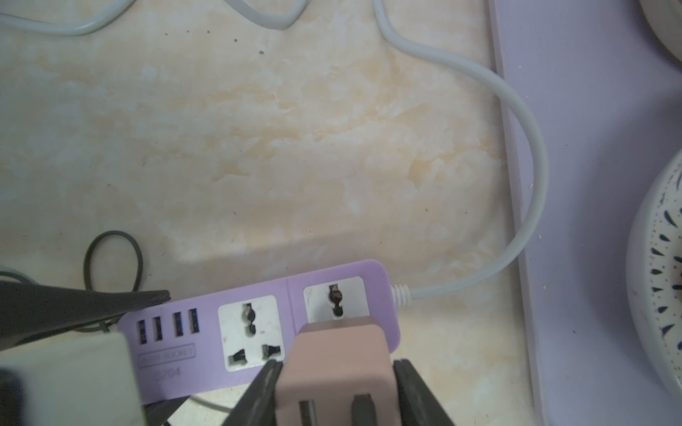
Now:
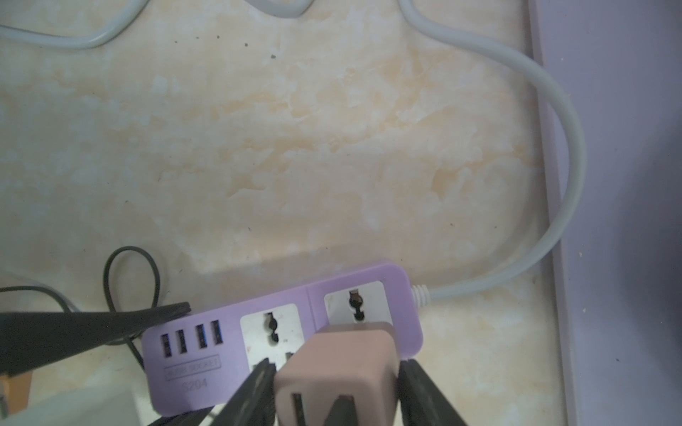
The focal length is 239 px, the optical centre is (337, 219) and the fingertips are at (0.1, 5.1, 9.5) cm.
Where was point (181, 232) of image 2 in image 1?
[165, 215]
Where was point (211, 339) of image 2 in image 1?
[188, 327]
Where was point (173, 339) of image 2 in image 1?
[149, 325]
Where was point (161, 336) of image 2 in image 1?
[138, 322]
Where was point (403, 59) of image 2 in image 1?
[382, 60]
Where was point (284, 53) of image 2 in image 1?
[272, 50]
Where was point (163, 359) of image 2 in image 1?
[138, 346]
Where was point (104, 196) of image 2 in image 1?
[86, 179]
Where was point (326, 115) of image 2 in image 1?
[311, 108]
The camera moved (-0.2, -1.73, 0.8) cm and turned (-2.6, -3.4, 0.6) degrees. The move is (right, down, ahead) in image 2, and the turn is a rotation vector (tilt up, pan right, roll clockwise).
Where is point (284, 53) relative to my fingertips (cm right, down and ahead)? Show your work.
Match in image 1: (272, 50)
Lens distortion: small, but non-square pixels can throw off triangulation
Depth ≈ 17.0 cm
Right of the camera ≈ -3.8 cm
Down from the camera ≈ -11.0 cm
From the fingertips = (right, down, depth) - fingertips = (-3.8, -11.0, 17.0) - (0.1, 5.1, 9.5) = (-3.9, -16.1, 7.5) cm
Between the fingers? no
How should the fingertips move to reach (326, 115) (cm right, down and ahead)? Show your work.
Match in image 1: (311, 108)
Lens distortion: small
Corrected for the turn = (311, 108) rotated by (2.6, 3.4, -0.6) degrees = (324, 95)
Disparity in y = 95 - 115 = -20 px
Pixels from centre = 95 - 219 = -124 px
Depth = (focal length × move down - pixels from centre × move ahead) / disparity = (239 × (-1.73) - (-124) × 0.8) / (-20) = (-413.47 - (-99.2)) / (-20) = -314.27 / (-20) = 15.7 cm
Right of the camera ≈ -0.7 cm
Down from the camera ≈ -6.3 cm
From the fingertips = (right, down, depth) - fingertips = (-0.7, -6.3, 15.7) - (0.1, 5.1, 9.5) = (-0.8, -11.4, 6.2) cm
Between the fingers? no
